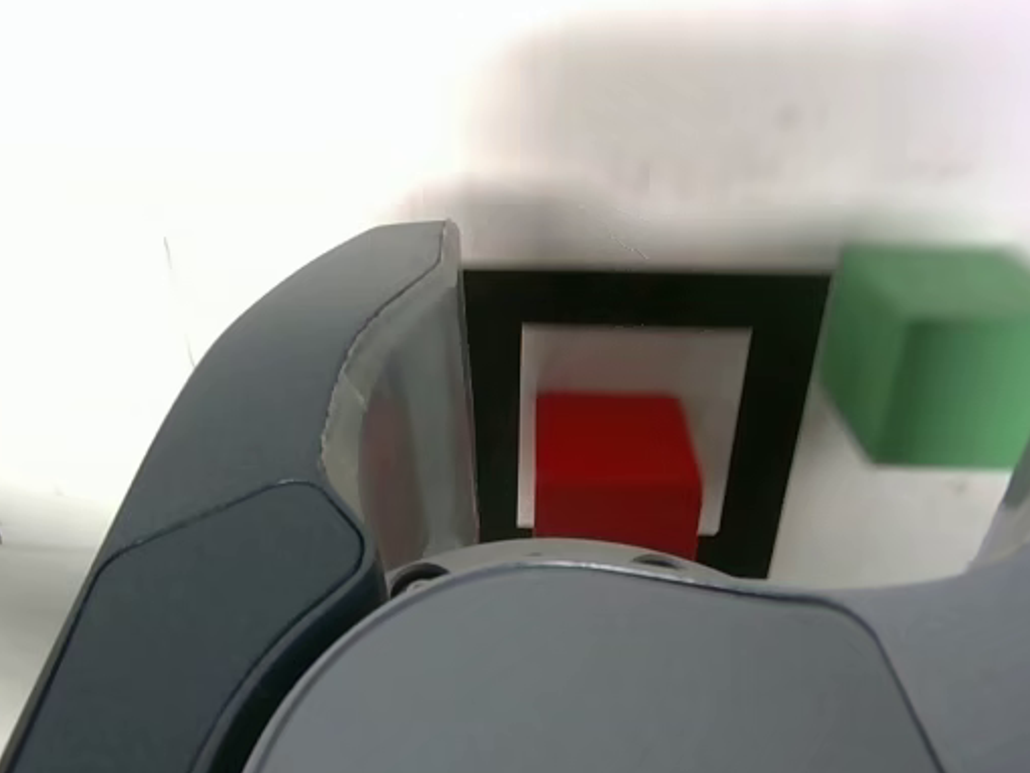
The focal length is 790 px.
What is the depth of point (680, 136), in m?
0.191
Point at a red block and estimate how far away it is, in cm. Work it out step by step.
Position in the image: (620, 478)
Opposite edges: (536, 472), (698, 477)
Size in the image = sqrt((698 - 536)^2 + (477 - 472)^2) = 162 px
True size ≈ 3.9 cm
Depth = focal length * true size / size in the image = 790 * 3.9 / 162 = 19.0 cm
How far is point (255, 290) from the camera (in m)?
0.220
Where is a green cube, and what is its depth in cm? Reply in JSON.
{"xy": [952, 342], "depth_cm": 16.4}
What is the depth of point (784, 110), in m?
0.186
